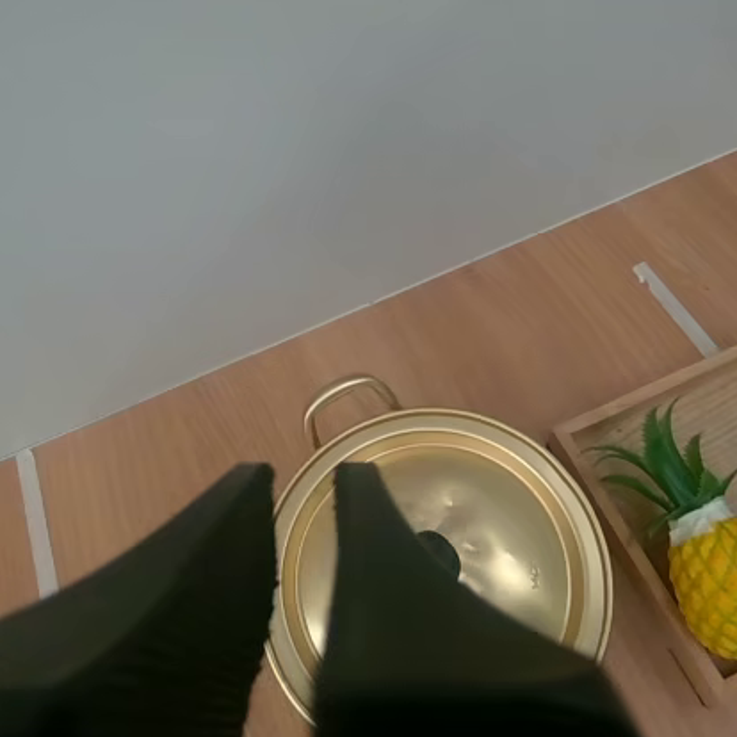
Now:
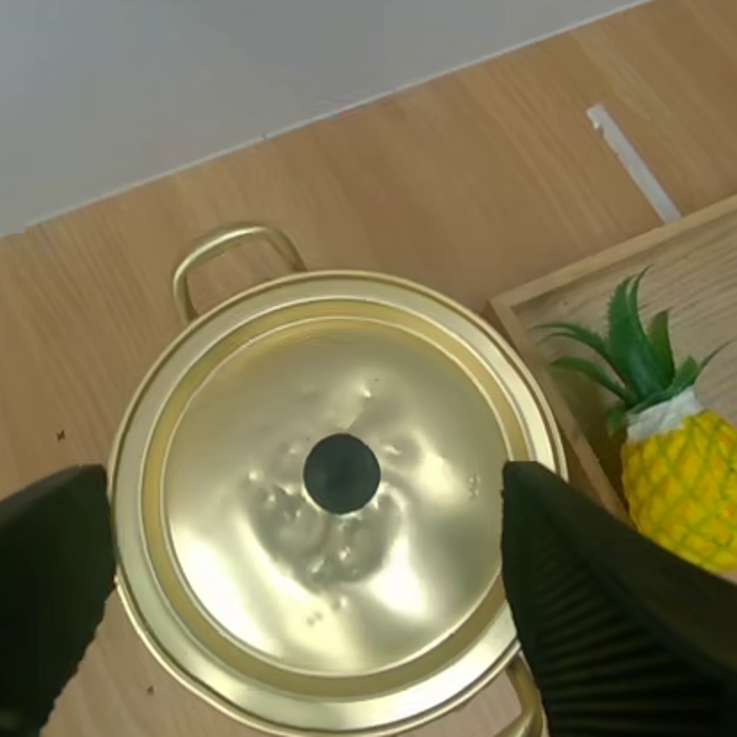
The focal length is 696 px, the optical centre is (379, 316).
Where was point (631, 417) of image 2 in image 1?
[671, 523]
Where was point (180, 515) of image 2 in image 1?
[311, 599]
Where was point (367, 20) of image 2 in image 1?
[445, 215]
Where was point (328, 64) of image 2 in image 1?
[417, 248]
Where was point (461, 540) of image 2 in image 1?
[526, 619]
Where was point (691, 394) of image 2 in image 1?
[721, 503]
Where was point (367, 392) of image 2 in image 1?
[450, 502]
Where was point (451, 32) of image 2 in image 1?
[513, 216]
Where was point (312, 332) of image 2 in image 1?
[407, 456]
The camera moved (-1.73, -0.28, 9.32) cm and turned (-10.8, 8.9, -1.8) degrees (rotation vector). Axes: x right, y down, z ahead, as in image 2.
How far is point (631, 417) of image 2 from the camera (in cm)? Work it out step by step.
In image 1: (671, 523)
Lens distortion: small
With the camera's turn undone = (671, 523) rotated by (10.8, -8.9, 1.8) degrees = (538, 386)
Parallax in x = 538 - 631 = -93 px
Pixels from centre = 538 - 379 = 159 px
Depth = (focal length · move right - pixels from centre · move ahead) / parallax = (696 · (-1.73) - 159 · 9.32) / (-93) = (-1204.08 - 1481.88) / (-93) = -2685.96 / (-93) = 28.9 cm
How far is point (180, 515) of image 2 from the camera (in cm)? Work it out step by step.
In image 1: (311, 599)
Lens distortion: small
With the camera's turn undone = (311, 599) rotated by (10.8, -8.9, 1.8) degrees = (199, 457)
Parallax in y = 457 - 515 = -58 px
Pixels from centre = 457 - 316 = 141 px
Depth = (focal length · move down - pixels from centre · move ahead) / parallax = (696 · (-0.28) - 141 · 9.32) / (-58) = (-194.88 - 1314.12) / (-58) = -1509 / (-58) = 26.0 cm
